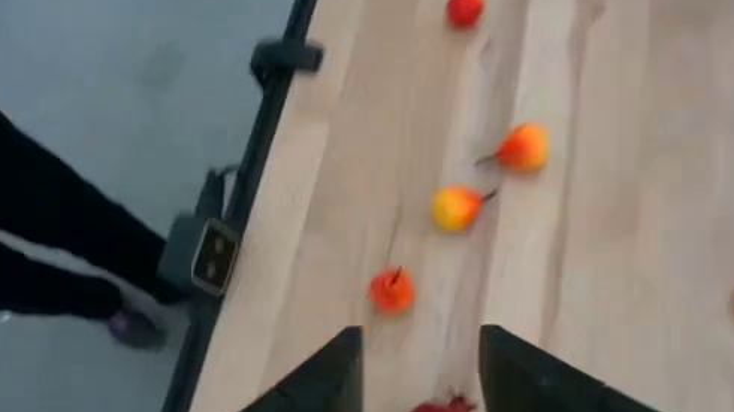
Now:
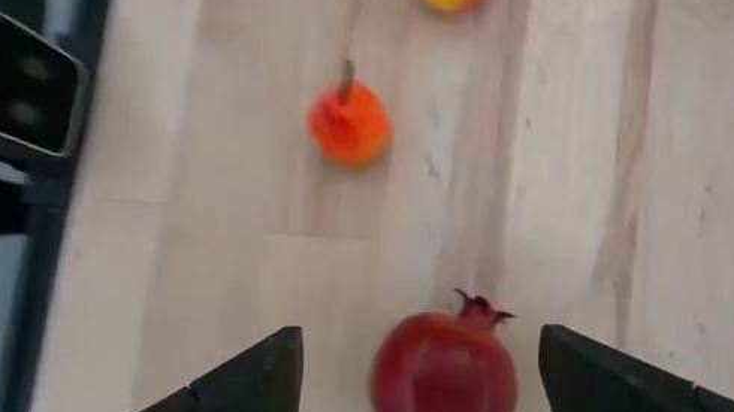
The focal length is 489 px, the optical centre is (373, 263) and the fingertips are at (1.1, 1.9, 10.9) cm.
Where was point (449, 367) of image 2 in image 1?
out of view
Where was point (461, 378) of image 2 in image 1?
out of view
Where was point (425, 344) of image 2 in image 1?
out of view
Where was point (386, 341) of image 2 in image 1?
out of view
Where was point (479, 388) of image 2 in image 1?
out of view
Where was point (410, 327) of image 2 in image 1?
[421, 411]
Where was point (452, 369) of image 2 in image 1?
out of view
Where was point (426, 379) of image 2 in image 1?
out of view
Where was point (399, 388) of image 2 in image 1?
out of view
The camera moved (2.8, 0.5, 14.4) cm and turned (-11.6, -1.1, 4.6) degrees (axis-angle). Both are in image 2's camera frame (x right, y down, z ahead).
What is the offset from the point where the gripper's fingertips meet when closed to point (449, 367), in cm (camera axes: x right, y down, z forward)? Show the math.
Match in image 1: out of view, so can't triangulate
Depth by eye ≈ 15.2 cm
Right of the camera = (x - centre x) × depth / focal length = (449 - 373) × 15.2 / 489 = 2.4 cm
Down from the camera = (y - centre y) × depth / focal length = (367 - 263) × 15.2 / 489 = 3.2 cm
Offset = (right, down, depth) - fingertips = (2.4, 3.2, 15.2) - (1.1, 1.9, 10.9) = (1.3, 1.3, 4.3) cm
Is that point where the fingertips would close? no
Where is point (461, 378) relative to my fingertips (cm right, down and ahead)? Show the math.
Match in image 1: out of view, so can't triangulate
Depth by eye ≈ 15.1 cm
Right of the camera = (x - centre x) × depth / focal length = (461 - 373) × 15.1 / 489 = 2.7 cm
Down from the camera = (y - centre y) × depth / focal length = (378 - 263) × 15.1 / 489 = 3.6 cm
Offset = (right, down, depth) - fingertips = (2.7, 3.6, 15.1) - (1.1, 1.9, 10.9) = (1.6, 1.7, 4.2) cm
Is that point where the fingertips would close? no
